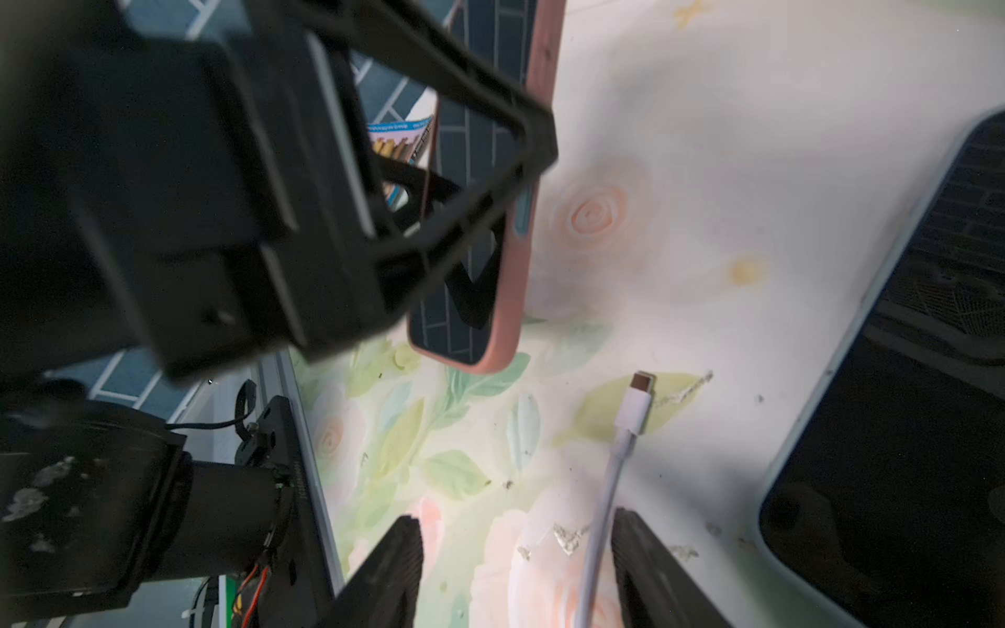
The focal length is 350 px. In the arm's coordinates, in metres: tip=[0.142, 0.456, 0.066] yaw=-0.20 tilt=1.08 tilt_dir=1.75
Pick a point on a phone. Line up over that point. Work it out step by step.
Phone: at (881, 515)
Spot straight below the gripper: (595, 529)
Offset right in the picture ≈ 0.083 m
Offset up in the picture ≈ 0.004 m
Picture right, in the arm's axes = (cos(yaw), sin(yaw)) = (cos(-0.20), sin(-0.20)) = (0.980, -0.199)
Picture up, in the arm's axes = (-sin(yaw), cos(yaw)) = (0.199, 0.980)
Move = offset right · picture right + offset up · picture up = 0.083 · (0.980, -0.199) + 0.004 · (0.199, 0.980) = (0.082, -0.013) m
Target = tip + move = (0.142, 0.456) + (0.082, -0.013) = (0.224, 0.443) m
Distance to move = √(0.082² + (-0.013)²) = 0.083 m
Lined up already (within 0.02 m)? 0.083 ≥ 0.02, so no
